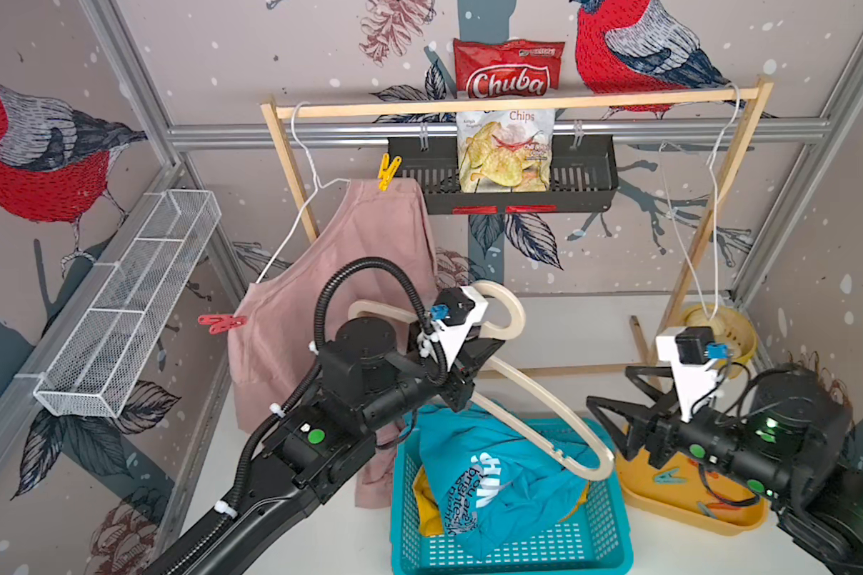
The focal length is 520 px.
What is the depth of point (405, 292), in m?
0.497
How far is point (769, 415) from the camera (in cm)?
43.9
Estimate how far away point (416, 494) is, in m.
0.855
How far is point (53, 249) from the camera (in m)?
0.711
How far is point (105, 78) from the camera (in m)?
0.839
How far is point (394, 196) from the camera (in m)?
0.817
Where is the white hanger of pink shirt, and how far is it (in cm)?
(320, 183), 68.3 cm
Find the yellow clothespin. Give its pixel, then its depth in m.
(388, 168), 0.782 m
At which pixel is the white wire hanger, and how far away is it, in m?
(662, 148), 1.021 m
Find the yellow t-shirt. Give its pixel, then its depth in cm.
(428, 496), 86.2 cm
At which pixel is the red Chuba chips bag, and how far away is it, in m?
(499, 152), 0.871 m
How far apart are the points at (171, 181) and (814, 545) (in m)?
1.073
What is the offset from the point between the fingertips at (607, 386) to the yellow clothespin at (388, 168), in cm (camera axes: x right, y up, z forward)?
-28.6, 31.4, 16.4
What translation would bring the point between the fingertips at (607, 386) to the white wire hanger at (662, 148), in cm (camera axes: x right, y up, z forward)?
21.7, 43.3, 40.2
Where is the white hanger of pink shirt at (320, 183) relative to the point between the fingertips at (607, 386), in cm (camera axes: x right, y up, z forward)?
-36.0, 26.2, 6.4
